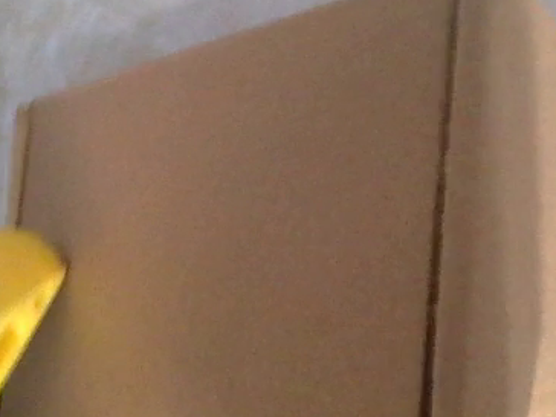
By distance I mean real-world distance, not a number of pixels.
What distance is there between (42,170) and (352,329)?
113 mm

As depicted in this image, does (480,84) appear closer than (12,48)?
Yes

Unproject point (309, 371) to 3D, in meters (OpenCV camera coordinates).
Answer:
(0.005, 0.027, 0.098)

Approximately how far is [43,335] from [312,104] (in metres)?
0.098

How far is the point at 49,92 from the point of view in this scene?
277 millimetres

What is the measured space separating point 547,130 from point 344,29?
3.9 centimetres

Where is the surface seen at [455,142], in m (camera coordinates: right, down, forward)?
(0.026, -0.010, 0.089)

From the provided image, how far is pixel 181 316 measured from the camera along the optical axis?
12.3 centimetres

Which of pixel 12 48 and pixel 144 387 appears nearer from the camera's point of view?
pixel 144 387

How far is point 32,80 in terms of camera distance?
0.287 metres

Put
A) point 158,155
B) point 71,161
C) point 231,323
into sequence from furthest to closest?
point 71,161, point 158,155, point 231,323

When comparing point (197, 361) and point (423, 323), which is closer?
point (423, 323)

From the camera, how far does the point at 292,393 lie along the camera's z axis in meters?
0.100

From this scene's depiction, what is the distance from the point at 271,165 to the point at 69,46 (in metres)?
0.193

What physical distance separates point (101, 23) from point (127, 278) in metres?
0.159

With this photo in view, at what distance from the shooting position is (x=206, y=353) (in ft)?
0.381

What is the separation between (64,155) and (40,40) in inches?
5.83

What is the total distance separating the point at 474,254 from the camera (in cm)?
8.6

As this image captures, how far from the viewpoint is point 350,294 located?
96mm

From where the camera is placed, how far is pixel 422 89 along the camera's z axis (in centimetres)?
9.3

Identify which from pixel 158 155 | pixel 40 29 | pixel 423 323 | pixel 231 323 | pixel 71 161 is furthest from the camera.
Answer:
pixel 40 29

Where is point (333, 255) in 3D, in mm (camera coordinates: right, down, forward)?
(9, 8, 99)

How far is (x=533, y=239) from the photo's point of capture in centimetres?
9.9
